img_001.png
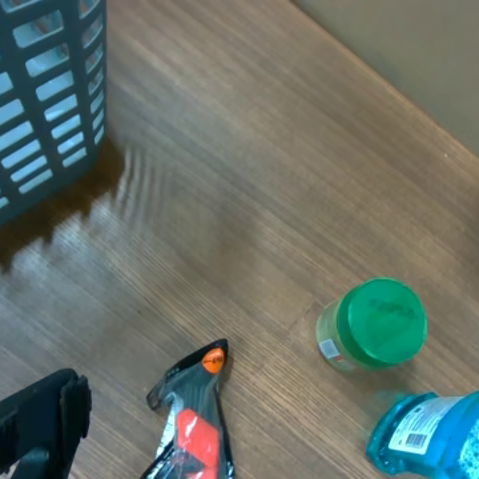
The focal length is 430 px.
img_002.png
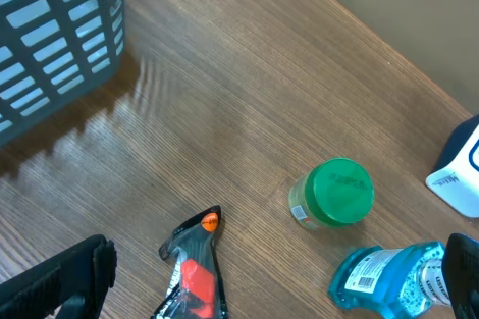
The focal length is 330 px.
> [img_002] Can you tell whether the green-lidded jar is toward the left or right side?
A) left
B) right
B)
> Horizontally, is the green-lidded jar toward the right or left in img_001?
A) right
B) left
A)
